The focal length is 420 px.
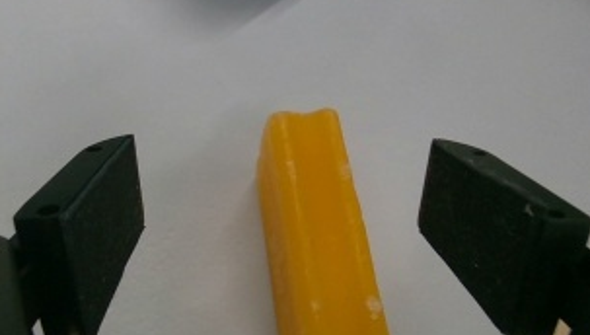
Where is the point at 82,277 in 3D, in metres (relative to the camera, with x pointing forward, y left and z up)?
(0.074, 0.039, -0.020)

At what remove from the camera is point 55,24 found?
24.4 centimetres

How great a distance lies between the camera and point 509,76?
0.30 metres

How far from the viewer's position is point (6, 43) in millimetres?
232

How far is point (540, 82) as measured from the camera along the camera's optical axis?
30.1 cm

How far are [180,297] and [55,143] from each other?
0.11 meters

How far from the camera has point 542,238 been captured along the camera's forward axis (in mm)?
78

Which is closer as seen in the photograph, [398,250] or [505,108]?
[398,250]

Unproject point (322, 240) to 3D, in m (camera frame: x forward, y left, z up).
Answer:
(0.157, -0.010, -0.027)

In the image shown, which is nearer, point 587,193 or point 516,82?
point 587,193

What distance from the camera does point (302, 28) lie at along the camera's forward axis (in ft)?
0.92

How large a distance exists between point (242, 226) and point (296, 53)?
0.12 meters

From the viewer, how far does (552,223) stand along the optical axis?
7.6 cm

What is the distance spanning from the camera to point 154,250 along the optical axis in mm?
205

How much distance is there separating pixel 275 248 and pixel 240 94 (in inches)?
4.09

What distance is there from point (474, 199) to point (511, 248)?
0.044ft

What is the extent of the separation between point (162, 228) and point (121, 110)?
7.4 cm

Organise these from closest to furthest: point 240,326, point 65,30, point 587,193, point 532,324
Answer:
point 532,324 < point 240,326 < point 65,30 < point 587,193

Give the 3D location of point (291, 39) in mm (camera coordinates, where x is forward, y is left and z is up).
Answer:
(274, 3, 82)

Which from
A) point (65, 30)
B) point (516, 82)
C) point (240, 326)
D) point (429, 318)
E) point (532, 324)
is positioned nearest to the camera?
point (532, 324)

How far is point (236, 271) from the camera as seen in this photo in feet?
0.69

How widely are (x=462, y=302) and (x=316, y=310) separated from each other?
0.11m
